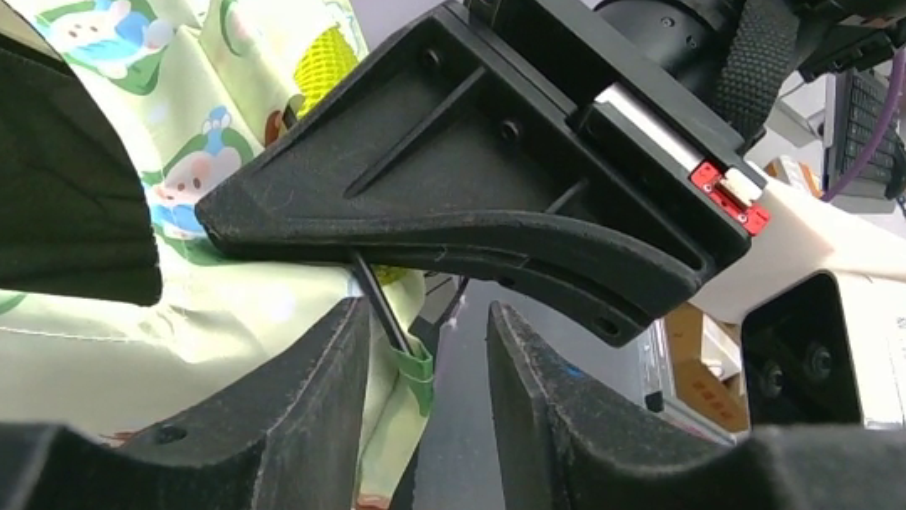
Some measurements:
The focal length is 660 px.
### What's the spacing between the jaw tips and the green corner pocket at 415,378 in metres? Leave out the unit.
0.019

